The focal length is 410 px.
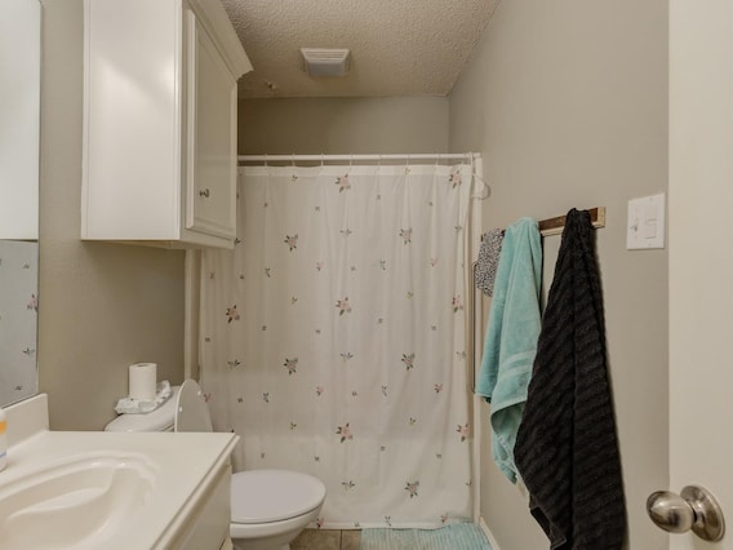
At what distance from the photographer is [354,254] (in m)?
2.03

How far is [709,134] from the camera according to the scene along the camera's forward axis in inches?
20.0

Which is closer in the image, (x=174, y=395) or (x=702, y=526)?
(x=702, y=526)

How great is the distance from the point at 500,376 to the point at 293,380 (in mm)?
1108

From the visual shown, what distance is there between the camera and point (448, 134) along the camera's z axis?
2.64 meters

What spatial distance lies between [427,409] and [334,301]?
700mm

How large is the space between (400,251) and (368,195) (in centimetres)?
31

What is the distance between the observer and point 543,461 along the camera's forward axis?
1018 millimetres

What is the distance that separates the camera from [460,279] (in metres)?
2.00

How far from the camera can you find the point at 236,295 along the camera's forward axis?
6.68 feet

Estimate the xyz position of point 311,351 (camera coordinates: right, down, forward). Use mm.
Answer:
(-275, 381, 2037)

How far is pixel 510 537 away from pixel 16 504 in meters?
1.63

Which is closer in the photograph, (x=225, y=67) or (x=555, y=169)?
(x=555, y=169)

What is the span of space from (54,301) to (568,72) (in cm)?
158

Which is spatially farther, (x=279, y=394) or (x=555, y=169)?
(x=279, y=394)

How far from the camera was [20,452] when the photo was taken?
37.7 inches

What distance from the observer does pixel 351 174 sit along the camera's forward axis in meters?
2.02

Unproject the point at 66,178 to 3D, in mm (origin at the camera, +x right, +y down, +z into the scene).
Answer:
(-888, -284, 1183)

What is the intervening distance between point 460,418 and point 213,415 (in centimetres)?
122

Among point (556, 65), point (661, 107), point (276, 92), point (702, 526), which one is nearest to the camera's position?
point (702, 526)

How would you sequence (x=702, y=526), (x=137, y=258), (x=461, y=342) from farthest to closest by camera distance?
(x=461, y=342), (x=137, y=258), (x=702, y=526)

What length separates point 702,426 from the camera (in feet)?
1.72

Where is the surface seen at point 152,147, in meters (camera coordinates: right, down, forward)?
(-0.66, -0.39, 1.24)
